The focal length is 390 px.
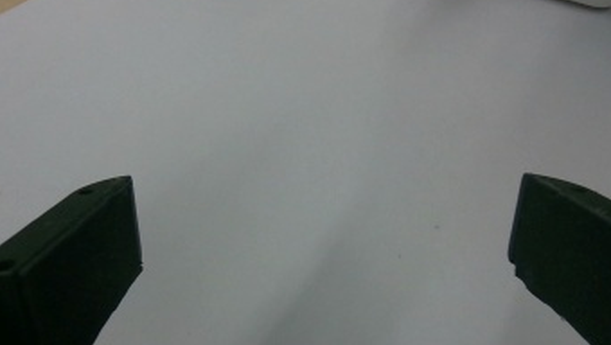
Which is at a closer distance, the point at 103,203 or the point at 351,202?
the point at 103,203

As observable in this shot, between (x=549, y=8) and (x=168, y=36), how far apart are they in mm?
287

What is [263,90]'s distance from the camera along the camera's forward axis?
244 millimetres

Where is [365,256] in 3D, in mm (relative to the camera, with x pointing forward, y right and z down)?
(180, 27, 38)

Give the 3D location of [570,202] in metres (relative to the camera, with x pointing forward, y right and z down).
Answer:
(0.080, 0.053, 0.006)

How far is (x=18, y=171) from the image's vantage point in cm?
20.3

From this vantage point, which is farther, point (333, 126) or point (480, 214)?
point (333, 126)

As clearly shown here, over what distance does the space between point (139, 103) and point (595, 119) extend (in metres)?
0.273

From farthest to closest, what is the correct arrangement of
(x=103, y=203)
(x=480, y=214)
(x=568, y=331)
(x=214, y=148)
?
(x=214, y=148) → (x=480, y=214) → (x=568, y=331) → (x=103, y=203)

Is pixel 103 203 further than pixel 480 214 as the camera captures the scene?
No

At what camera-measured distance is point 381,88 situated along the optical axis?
9.71 inches

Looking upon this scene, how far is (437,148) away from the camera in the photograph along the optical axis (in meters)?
0.218

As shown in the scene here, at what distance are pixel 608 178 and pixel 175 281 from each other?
0.222 meters

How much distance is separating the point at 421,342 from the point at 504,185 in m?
0.094

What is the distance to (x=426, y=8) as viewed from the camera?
300 millimetres

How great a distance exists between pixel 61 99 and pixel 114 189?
19.8cm

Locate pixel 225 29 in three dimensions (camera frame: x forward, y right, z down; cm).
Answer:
(28.3, -5.9, -10.6)

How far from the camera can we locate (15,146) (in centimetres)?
21.3

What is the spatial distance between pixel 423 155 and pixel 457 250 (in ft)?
0.184

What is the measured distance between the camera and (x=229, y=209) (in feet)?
0.632

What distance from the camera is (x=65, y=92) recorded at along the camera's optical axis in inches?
9.48

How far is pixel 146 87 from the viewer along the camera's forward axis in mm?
245

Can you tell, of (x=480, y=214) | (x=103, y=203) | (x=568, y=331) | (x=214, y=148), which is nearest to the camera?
(x=103, y=203)
